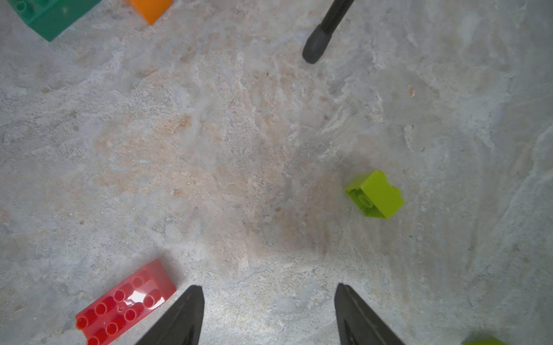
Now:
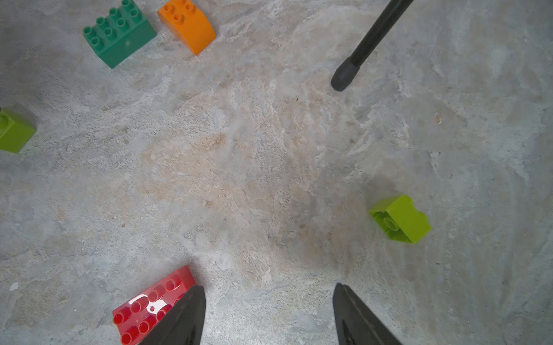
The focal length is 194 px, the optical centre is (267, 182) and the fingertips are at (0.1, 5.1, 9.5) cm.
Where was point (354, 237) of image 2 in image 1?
[330, 216]
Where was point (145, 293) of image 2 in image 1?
[111, 293]
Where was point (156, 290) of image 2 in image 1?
[122, 288]
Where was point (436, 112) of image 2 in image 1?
[410, 84]
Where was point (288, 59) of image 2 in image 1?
[256, 28]
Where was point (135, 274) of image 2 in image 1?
[100, 274]
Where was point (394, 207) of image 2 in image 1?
[368, 183]
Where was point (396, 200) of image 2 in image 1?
[370, 176]
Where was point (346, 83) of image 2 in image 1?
[319, 55]
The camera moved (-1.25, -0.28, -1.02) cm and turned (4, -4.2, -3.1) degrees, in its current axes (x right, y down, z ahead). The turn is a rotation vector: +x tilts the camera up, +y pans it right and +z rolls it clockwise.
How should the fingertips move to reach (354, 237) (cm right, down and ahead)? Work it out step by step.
Same point in image 1: (330, 216)
Lens distortion: small
Without the rotation = (330, 216) rotated by (-4, 4.2, 3.1) degrees = (345, 235)
Disparity in x = 345 - 354 = -9 px, too small to triangulate
Depth ~ 18.2 cm
Right of the camera ~ 8.1 cm
Down from the camera ~ 4.8 cm
Offset = (right, down, depth) - fingertips = (8.1, 4.8, 18.2) - (0.1, 5.1, 9.5) = (8.0, -0.3, 8.7) cm
Between the fingers? no
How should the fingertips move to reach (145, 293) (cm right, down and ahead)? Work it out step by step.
Same point in image 1: (111, 293)
Lens distortion: small
Without the rotation = (111, 293) rotated by (-4, 4.2, 3.1) degrees = (122, 297)
Disparity in x = 122 - 145 = -23 px
Pixels from centre = 122 - 267 = -145 px
Depth = (focal length * move right - pixels from centre * move ahead) / disparity = (194 * (-1.25) - (-145) * (-1.02)) / (-23) = (-242.5 - 147.9) / (-23) = -390.4 / (-23) = 17.0 cm
Right of the camera ~ -10.7 cm
Down from the camera ~ 9.1 cm
Offset = (right, down, depth) - fingertips = (-10.7, 9.1, 17.0) - (0.1, 5.1, 9.5) = (-10.8, 4.0, 7.5) cm
Between the fingers? no
